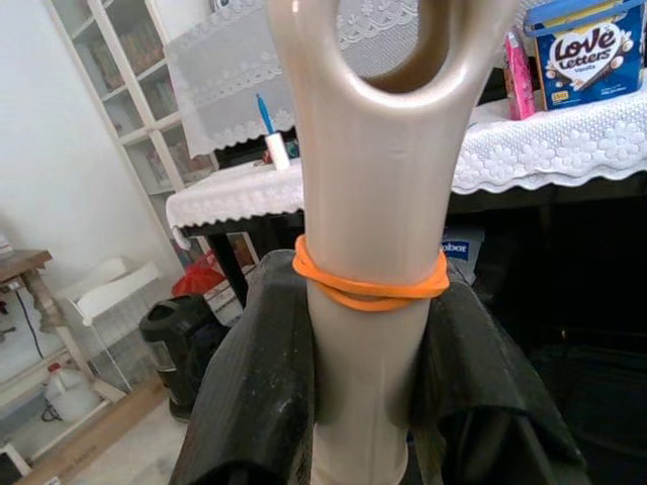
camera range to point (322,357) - 7.0 cm
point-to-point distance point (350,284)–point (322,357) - 1.8 cm
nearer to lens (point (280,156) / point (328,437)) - point (328,437)
